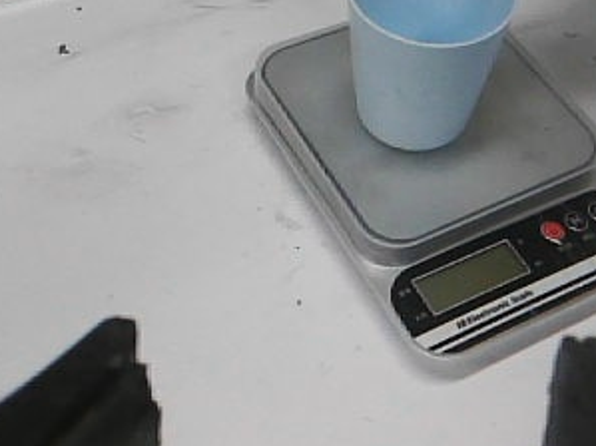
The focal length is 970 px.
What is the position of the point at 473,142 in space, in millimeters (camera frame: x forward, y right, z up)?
(476, 87, 40)

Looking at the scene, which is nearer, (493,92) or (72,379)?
(72,379)

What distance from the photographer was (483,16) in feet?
1.439

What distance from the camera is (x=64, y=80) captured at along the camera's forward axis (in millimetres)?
548

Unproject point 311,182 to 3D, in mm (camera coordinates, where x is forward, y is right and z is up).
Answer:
(480, 7, 20)

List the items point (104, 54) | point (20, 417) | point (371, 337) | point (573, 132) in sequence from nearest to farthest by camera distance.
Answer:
point (20, 417) → point (371, 337) → point (573, 132) → point (104, 54)

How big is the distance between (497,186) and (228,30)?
0.203 m

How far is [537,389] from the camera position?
0.435m

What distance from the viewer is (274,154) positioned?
1.701 ft

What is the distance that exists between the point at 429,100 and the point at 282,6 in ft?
0.621

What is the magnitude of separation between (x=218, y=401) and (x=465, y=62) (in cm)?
18.1

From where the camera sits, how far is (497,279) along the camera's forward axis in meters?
0.446

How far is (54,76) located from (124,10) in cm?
6.4

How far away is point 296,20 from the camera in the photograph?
1.914 ft

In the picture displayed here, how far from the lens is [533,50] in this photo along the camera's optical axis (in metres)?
0.572

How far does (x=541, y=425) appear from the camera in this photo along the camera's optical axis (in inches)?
16.70

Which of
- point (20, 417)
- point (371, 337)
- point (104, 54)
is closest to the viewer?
point (20, 417)

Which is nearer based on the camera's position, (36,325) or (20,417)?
(20,417)

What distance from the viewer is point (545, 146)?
476 millimetres

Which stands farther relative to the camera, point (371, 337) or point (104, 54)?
point (104, 54)

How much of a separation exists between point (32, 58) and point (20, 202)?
0.336ft

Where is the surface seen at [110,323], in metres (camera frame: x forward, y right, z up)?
(0.116, -0.022, -0.012)

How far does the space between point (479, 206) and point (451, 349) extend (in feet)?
0.235
